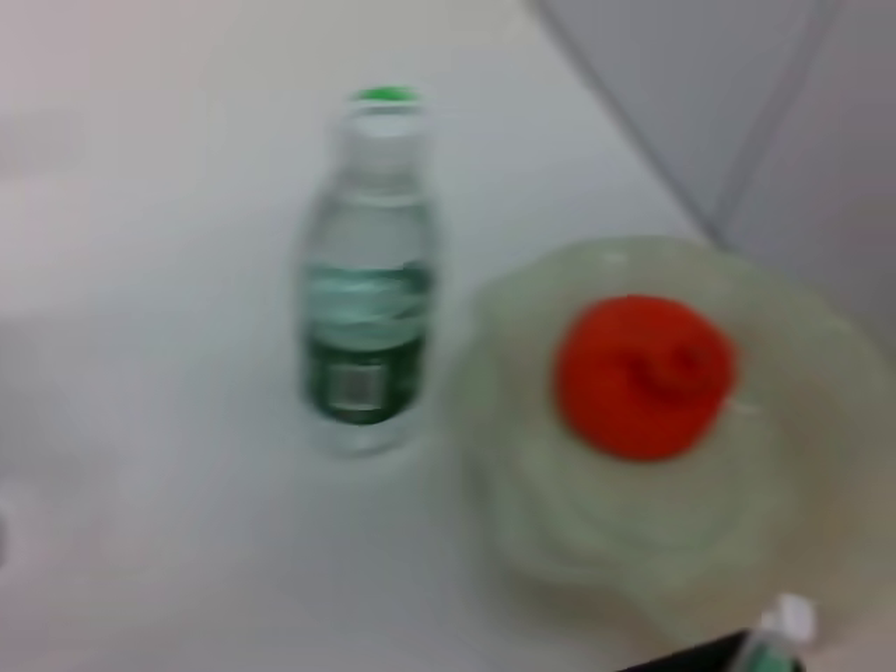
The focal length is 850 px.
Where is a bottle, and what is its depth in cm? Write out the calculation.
Location: (368, 273)
Edges: (304, 267), (434, 273)
Span in pixels = √((434 − 304)² + (273 − 267)²) = 130 px
Physical span ≈ 5.1 cm
Distance from the camera = focal length × physical span / span in pixels = 850 × 5.1 / 130 = 33.3 cm
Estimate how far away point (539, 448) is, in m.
0.414
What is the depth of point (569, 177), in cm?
56.5
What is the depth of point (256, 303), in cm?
46.4
